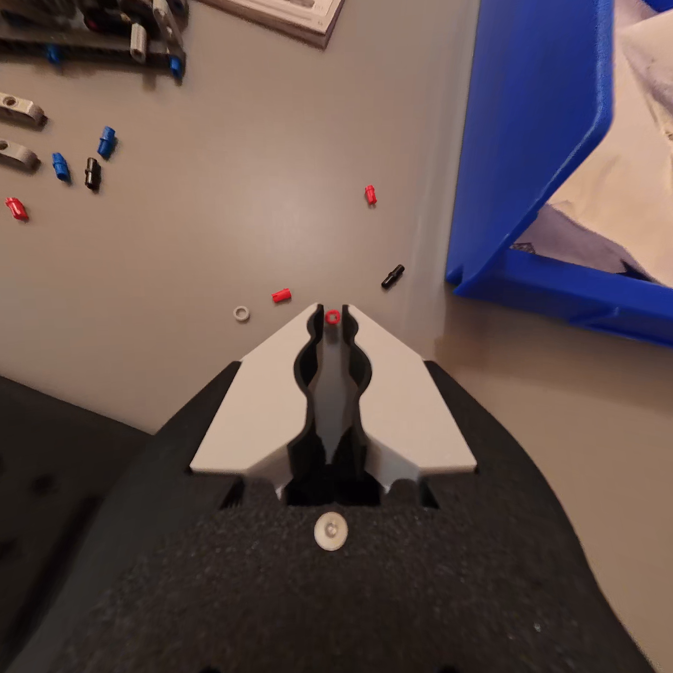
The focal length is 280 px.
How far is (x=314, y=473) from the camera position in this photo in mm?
139

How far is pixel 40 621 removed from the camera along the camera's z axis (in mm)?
103

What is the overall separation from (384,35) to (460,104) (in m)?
0.07

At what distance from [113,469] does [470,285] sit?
0.17 m

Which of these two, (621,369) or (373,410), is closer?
(373,410)

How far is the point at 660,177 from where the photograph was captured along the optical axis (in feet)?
0.45

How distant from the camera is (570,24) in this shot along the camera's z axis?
3.38 inches

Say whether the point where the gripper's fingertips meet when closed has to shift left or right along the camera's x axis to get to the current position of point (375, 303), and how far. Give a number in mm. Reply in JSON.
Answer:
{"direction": "right", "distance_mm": 23}

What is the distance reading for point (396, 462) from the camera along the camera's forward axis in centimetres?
6.5

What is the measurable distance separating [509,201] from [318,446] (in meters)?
0.13

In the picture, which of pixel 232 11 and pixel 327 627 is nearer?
pixel 327 627

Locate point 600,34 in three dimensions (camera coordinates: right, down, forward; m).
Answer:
(0.067, -0.076, 0.071)

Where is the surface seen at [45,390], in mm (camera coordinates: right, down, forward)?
(-137, 26, 133)

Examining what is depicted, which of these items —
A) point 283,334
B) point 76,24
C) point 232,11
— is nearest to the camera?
point 283,334

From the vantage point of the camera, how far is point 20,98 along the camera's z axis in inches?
5.91

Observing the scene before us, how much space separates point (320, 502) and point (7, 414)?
137 millimetres

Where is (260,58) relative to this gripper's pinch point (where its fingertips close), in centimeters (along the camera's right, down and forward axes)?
(-4.8, -16.4, 2.9)

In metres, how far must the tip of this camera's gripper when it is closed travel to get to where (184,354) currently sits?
0.08

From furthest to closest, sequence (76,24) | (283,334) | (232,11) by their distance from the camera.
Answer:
(232,11) → (76,24) → (283,334)

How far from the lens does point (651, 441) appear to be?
16.2 centimetres

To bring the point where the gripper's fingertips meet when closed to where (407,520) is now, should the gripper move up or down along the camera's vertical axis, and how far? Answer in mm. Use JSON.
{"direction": "down", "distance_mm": 48}

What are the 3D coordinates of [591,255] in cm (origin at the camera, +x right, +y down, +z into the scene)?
(13.5, -4.3, 14.9)

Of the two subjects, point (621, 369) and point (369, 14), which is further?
point (369, 14)

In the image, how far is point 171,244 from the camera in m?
0.15

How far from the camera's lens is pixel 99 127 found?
0.526ft

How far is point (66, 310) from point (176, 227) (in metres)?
0.07

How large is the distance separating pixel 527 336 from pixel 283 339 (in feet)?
0.48
